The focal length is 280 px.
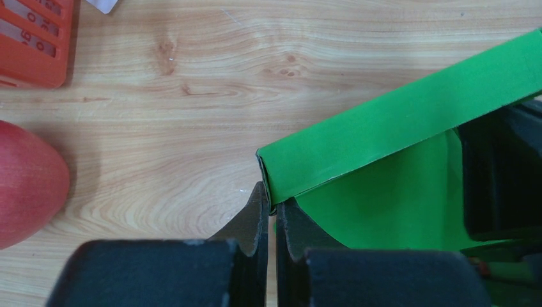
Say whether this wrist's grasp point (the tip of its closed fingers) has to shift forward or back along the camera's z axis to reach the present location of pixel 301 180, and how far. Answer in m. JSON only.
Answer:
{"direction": "back", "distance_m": 0.040}

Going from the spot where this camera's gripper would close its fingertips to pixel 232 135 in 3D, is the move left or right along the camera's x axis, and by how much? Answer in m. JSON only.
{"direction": "left", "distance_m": 0.028}

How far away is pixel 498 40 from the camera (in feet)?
0.616

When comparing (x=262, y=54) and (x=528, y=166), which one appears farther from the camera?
(x=262, y=54)

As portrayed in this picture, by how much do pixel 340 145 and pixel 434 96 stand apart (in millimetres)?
41

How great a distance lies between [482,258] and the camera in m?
0.120

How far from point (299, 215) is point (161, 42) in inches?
6.85

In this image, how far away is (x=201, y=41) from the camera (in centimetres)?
20.0

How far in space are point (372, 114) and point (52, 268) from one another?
0.232 metres

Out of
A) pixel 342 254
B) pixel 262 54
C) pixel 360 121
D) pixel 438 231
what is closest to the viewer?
pixel 342 254

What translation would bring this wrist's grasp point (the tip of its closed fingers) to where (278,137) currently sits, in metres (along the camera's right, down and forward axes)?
(0.003, -0.030, 0.041)

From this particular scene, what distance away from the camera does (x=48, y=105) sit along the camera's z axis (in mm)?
203

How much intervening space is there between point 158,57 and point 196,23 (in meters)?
0.038

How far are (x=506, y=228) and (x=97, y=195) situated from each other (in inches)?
9.48

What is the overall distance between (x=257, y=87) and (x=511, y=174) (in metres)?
0.150

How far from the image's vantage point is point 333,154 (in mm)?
109

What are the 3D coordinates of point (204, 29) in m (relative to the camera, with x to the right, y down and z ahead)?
(-0.052, -0.093, 0.201)

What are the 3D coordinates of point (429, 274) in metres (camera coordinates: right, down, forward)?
(0.018, 0.014, 0.032)

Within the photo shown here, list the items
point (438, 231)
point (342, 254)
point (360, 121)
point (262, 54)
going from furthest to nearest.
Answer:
point (262, 54) → point (438, 231) → point (360, 121) → point (342, 254)

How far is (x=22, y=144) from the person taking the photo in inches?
6.14

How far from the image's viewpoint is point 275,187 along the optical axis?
110 mm

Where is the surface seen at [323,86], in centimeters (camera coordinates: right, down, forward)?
(3.3, -4.8, 19.2)

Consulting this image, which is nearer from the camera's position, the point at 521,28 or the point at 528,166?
the point at 528,166

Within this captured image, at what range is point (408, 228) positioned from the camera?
0.574 ft

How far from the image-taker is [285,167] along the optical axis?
4.35 inches

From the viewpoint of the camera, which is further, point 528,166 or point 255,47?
point 255,47

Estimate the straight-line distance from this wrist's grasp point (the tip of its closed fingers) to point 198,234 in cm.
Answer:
7.4
